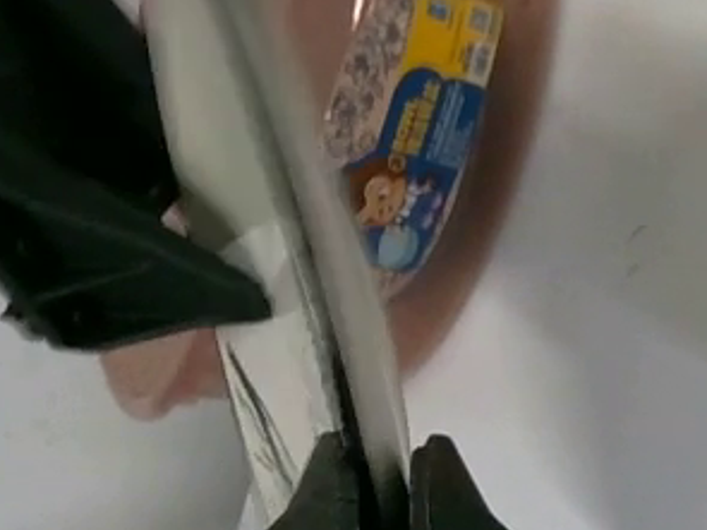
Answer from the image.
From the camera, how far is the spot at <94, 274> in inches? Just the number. 11.2
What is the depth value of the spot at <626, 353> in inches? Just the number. 16.3
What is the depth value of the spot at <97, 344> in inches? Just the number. 12.0
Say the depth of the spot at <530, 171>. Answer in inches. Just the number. 19.8
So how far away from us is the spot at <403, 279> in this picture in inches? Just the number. 19.9
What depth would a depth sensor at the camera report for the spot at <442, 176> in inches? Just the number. 18.8
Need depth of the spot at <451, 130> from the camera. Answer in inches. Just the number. 18.6
